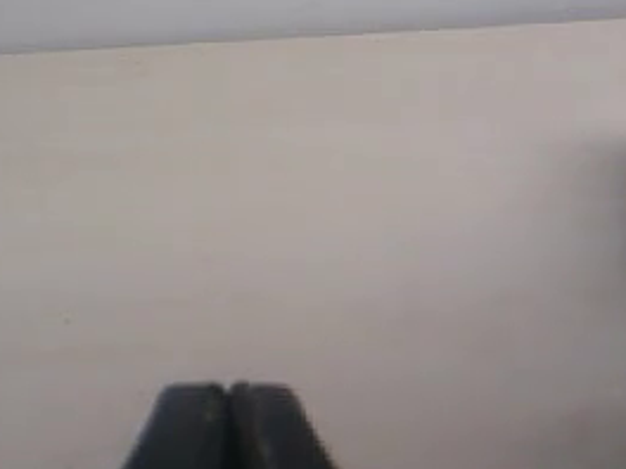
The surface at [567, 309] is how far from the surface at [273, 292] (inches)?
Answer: That's roughly 4.7 inches.
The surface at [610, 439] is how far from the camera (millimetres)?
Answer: It's roughly 421 millimetres from the lens.
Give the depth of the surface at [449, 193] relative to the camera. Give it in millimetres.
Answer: Its depth is about 556 millimetres.
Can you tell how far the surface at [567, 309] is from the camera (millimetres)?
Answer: The surface at [567, 309] sits about 483 millimetres away.
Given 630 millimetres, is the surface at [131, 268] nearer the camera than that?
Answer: yes
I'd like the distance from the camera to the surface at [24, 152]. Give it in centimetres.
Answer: Depth: 57.4 centimetres.
